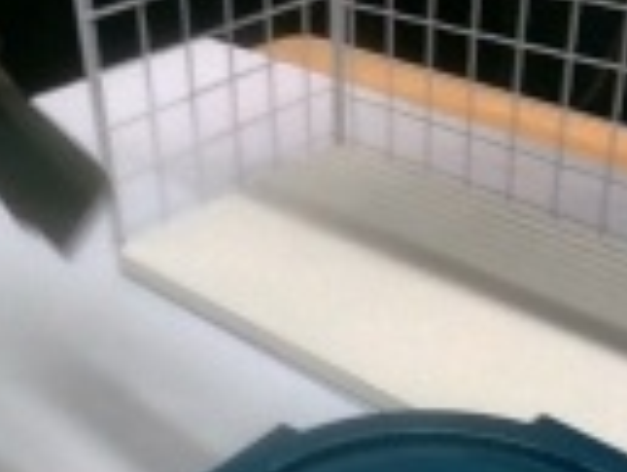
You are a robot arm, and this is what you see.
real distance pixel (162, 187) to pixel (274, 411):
20.0 centimeters
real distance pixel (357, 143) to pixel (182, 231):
13.2 centimeters
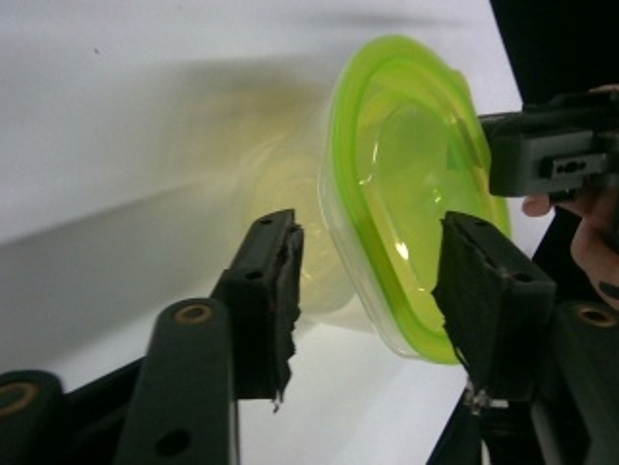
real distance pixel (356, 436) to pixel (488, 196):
11.2 centimeters
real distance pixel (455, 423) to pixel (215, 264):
23.6 centimeters
